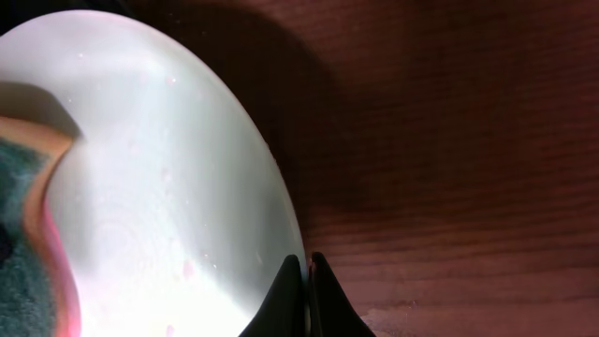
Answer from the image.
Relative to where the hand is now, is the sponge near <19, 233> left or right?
left
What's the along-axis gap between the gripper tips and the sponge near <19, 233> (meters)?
0.031 meters
